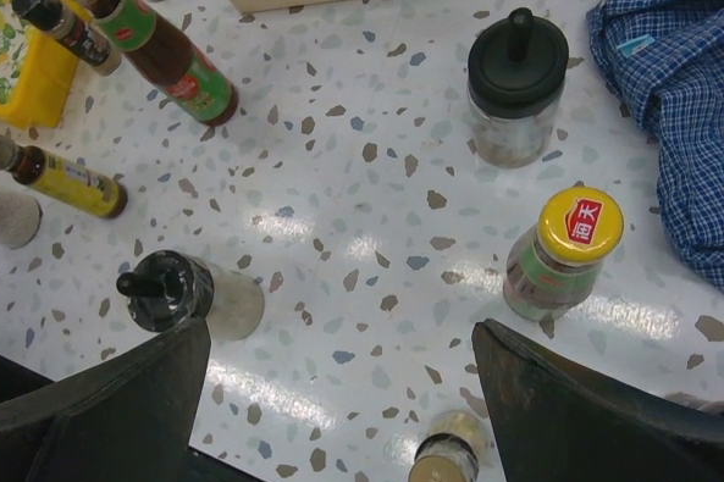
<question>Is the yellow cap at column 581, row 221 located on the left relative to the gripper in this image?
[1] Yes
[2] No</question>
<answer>2</answer>
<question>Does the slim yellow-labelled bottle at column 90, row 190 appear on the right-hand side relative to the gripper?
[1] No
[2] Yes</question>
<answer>1</answer>
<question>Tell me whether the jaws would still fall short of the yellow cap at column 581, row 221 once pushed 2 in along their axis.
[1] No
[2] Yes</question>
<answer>2</answer>
